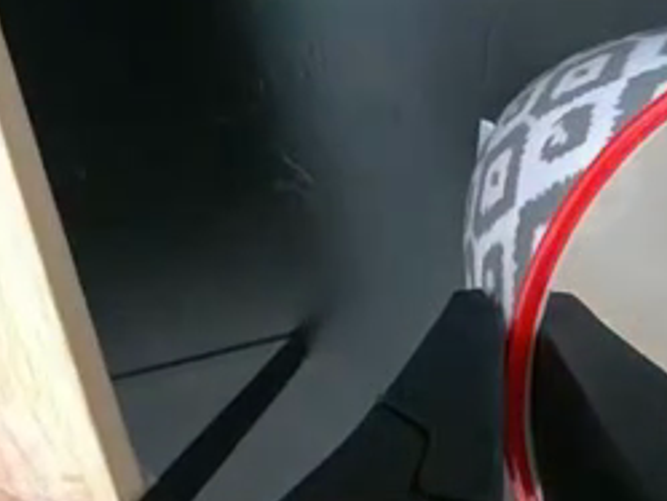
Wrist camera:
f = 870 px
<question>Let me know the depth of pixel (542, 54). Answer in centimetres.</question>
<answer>approximately 29.6 centimetres</answer>
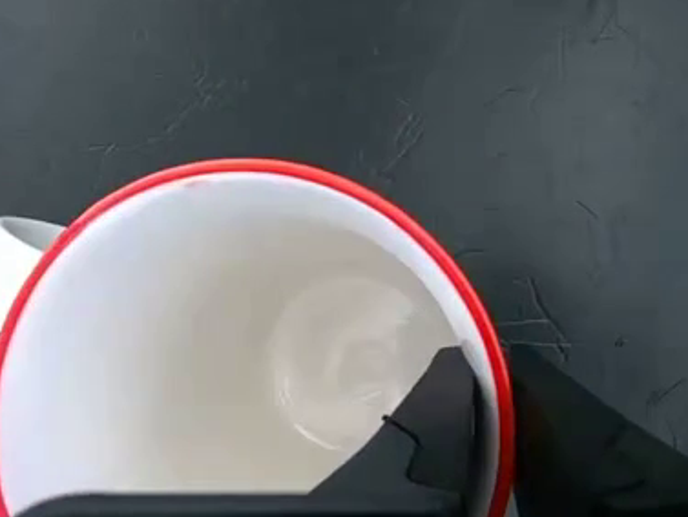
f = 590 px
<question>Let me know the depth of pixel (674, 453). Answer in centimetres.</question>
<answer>approximately 5.9 centimetres</answer>
